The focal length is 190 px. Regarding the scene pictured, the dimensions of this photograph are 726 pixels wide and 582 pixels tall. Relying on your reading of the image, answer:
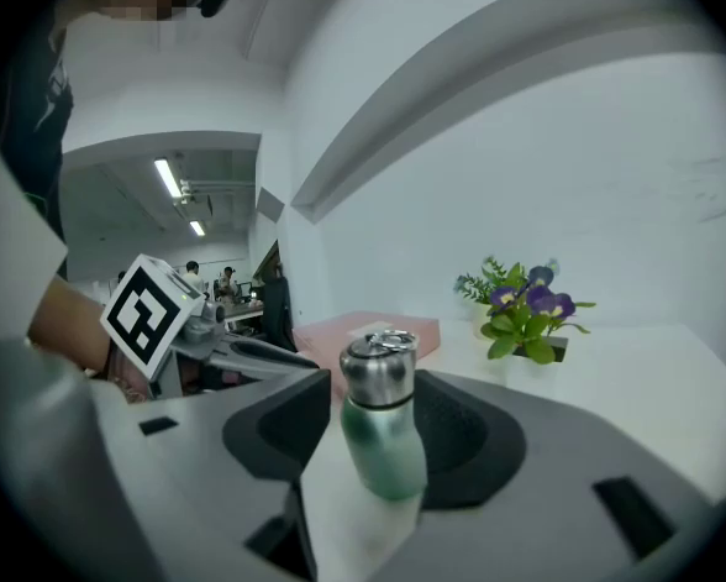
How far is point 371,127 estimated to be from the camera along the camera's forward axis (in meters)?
0.554

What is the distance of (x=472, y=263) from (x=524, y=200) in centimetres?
20.6

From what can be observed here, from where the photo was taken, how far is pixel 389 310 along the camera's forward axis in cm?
77.2

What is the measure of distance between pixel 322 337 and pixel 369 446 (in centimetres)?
30.5

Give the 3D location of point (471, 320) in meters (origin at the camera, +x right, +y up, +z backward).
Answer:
(0.309, -0.088, -0.488)

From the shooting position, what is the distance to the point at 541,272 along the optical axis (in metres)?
0.159

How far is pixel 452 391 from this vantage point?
0.068m

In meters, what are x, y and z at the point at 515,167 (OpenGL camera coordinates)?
(0.353, 0.284, -0.302)

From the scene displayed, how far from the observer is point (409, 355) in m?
0.111

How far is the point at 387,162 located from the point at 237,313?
2.107 metres

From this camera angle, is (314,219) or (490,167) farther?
(314,219)

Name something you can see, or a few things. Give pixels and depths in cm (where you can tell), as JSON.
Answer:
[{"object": "steel lid", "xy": [379, 361], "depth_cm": 10.8}, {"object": "travel cup", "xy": [384, 446]}]

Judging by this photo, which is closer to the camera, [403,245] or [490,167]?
[490,167]

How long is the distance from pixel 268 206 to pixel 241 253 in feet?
12.692

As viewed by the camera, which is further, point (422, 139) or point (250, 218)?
point (250, 218)

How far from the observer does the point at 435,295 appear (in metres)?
0.578

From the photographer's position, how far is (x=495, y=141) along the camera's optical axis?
1.033 ft

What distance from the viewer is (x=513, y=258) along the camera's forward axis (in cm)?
36.6
